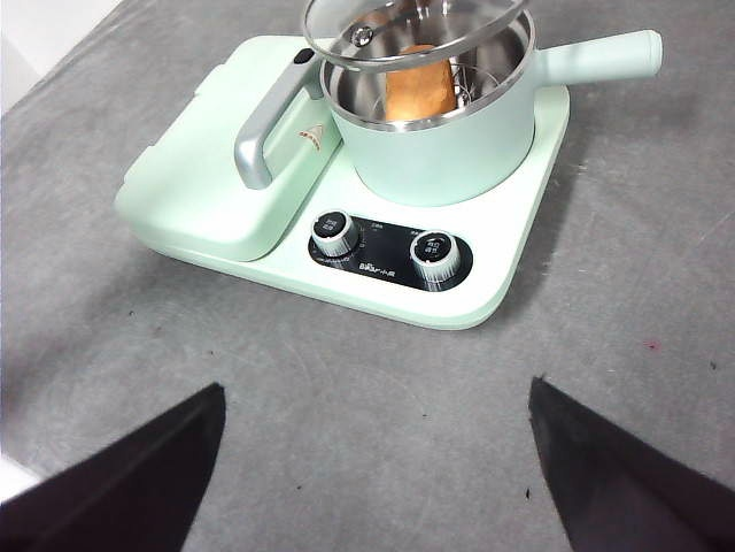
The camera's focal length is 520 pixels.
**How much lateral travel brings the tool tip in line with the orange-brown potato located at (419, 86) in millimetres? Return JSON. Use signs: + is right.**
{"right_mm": 30}

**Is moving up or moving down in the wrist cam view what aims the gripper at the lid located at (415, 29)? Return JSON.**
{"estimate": "up"}

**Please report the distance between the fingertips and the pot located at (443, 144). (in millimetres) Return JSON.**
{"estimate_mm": 261}

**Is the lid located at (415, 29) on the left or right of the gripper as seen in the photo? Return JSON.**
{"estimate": "right"}

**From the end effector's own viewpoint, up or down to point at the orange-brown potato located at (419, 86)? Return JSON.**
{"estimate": "up"}

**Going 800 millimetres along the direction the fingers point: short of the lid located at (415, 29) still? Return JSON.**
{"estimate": false}

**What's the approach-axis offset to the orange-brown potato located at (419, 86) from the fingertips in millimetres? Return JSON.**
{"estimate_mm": 282}

